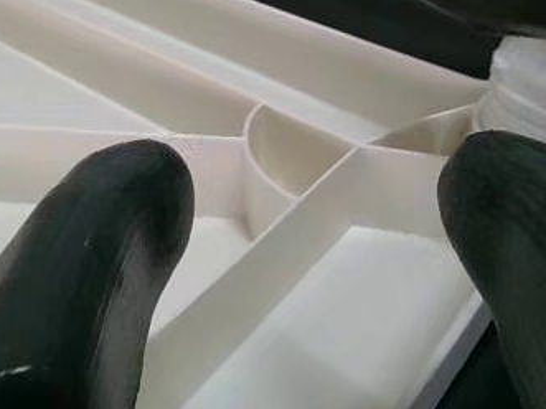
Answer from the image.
[request] i need the depth for the point at (470, 315)
Measure in millimetres. No need to be exact. Digits only.
[reply] 152
[request] Between the point at (2, 75) and the point at (254, 277), what's closest to the camera?
[reply] point at (254, 277)
[request] Check whether the distance from the camera to the point at (83, 325) is below 100 mm.
[reply] Yep
[request] Could you estimate how far the point at (269, 206) is from the camera in millimetres? No need to be exact. Digits only.
[reply] 169
